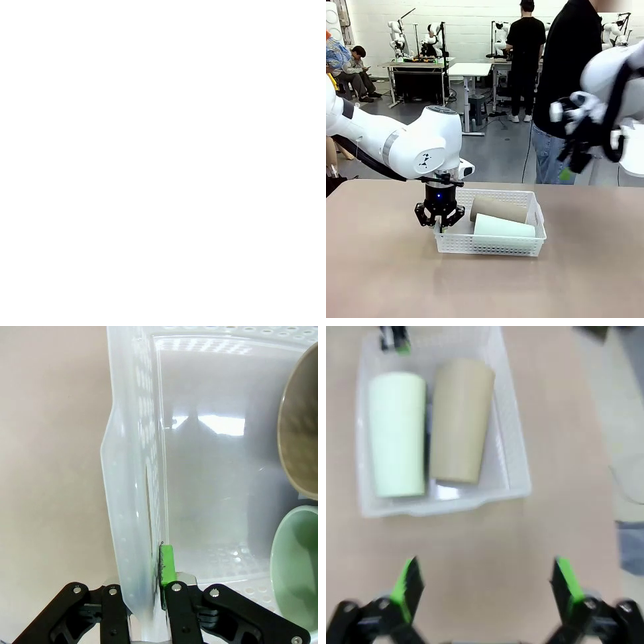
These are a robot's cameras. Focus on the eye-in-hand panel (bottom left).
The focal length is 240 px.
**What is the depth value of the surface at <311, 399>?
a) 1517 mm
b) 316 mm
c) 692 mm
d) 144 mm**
d)

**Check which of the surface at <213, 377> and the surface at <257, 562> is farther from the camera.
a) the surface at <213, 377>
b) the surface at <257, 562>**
b)

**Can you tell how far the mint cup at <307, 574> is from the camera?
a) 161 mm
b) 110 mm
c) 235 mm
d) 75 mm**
a)

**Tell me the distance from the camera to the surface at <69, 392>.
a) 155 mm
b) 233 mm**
a)

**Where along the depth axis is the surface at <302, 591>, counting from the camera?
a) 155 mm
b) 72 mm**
a)

